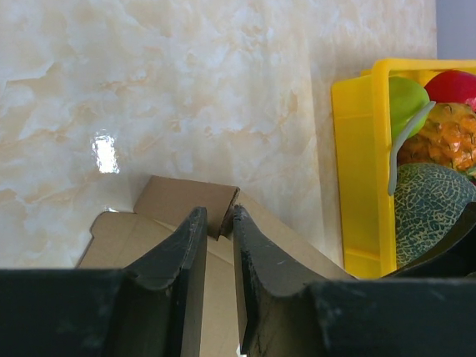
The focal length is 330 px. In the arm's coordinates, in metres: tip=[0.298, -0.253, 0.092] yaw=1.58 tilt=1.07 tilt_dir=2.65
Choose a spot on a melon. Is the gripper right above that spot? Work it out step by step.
Melon: at (433, 193)
Where the gripper would land: (173, 208)
Offset right in the picture: about 0.263 m
Offset up in the picture: about 0.000 m
Picture right, in the arm's axes = (cos(yaw), sin(yaw)) = (cos(1.58), sin(1.58)) = (-0.009, 1.000)
Picture up, in the arm's axes = (-sin(yaw), cos(yaw)) = (-1.000, -0.009)
Move = offset right * picture right + offset up * picture up = 0.263 * (-0.009, 1.000) + 0.000 * (-1.000, -0.009) = (-0.002, 0.263) m
New position = tip + move = (0.298, -0.253) + (-0.002, 0.263) = (0.296, 0.010) m
Distance to move = sqrt((-0.002)^2 + 0.263^2) = 0.263 m
Lined up (within 0.02 m)? 0.263 >= 0.02, so no
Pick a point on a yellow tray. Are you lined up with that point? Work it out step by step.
Yellow tray: at (361, 118)
Where the gripper would land: (173, 208)
Offset right in the picture: about 0.220 m
Offset up in the picture: about 0.075 m
Picture right, in the arm's axes = (cos(yaw), sin(yaw)) = (cos(1.58), sin(1.58)) = (-0.009, 1.000)
Picture up, in the arm's axes = (-sin(yaw), cos(yaw)) = (-1.000, -0.009)
Move = offset right * picture right + offset up * picture up = 0.220 * (-0.009, 1.000) + 0.075 * (-1.000, -0.009) = (-0.077, 0.219) m
New position = tip + move = (0.298, -0.253) + (-0.077, 0.219) = (0.221, -0.034) m
Distance to move = sqrt((-0.077)^2 + 0.219^2) = 0.232 m
Lined up (within 0.02 m)? 0.232 >= 0.02, so no
